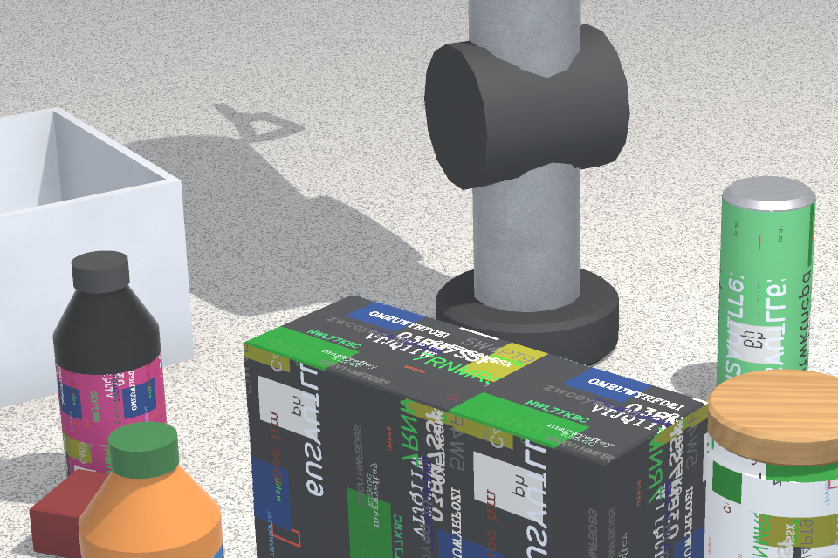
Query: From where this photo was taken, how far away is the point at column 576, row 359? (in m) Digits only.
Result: 1.23
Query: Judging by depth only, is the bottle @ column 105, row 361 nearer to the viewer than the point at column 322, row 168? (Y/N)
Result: Y
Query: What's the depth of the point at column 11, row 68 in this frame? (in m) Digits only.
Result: 1.95
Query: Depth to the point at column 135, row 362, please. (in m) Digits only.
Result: 1.06
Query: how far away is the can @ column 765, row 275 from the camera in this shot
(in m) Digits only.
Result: 1.13
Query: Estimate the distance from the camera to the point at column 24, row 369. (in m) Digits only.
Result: 1.21
